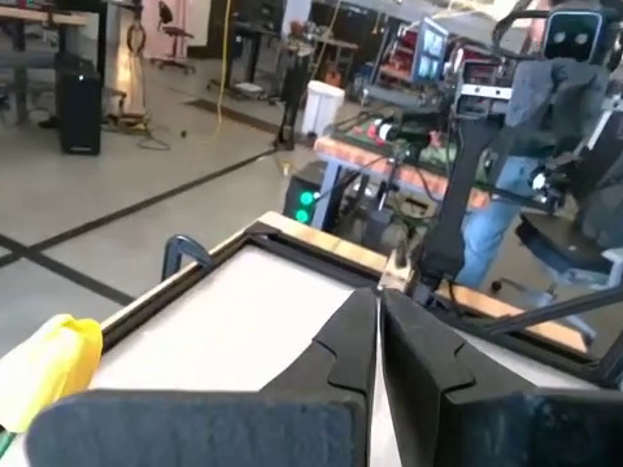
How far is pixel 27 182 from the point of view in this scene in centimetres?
263.1

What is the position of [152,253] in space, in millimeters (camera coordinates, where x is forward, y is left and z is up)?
(2293, 838, -107)

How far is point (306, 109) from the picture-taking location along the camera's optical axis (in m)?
4.648

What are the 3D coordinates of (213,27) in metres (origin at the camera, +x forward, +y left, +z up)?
(5.663, 1.284, 2.721)

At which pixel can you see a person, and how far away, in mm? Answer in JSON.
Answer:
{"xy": [491, 221], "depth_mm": 1960}

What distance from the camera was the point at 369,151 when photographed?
183.0 cm

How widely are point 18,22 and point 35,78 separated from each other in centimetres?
46.6

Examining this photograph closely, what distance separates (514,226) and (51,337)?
9.119ft

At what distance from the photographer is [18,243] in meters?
2.104

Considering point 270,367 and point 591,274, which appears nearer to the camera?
point 270,367

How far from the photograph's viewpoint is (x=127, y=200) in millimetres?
2727

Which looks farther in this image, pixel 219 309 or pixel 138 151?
pixel 138 151

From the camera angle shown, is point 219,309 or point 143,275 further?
point 143,275

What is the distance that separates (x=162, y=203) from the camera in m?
2.805

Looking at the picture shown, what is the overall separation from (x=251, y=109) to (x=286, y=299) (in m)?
4.772

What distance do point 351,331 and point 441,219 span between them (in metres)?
0.708

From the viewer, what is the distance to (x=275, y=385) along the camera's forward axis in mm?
61

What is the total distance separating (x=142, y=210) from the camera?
2656 millimetres
